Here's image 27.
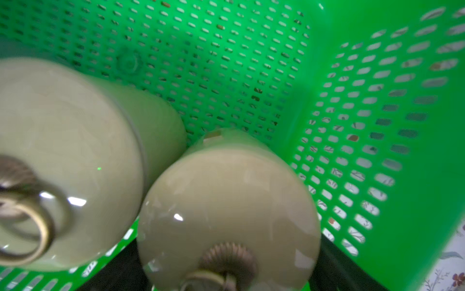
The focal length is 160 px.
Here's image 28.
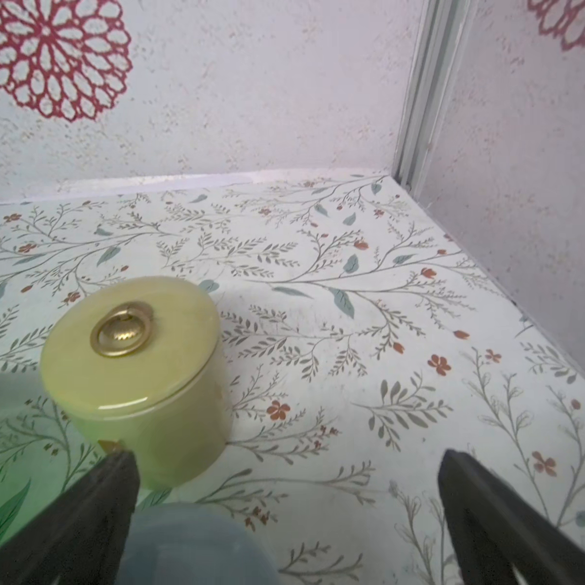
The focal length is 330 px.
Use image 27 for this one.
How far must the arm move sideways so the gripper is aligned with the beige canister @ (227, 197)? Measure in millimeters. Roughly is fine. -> 2 to the left
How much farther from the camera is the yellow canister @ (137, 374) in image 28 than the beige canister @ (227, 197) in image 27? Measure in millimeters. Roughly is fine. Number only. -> 78
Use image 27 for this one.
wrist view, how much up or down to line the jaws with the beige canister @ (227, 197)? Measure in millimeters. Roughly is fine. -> 43 up
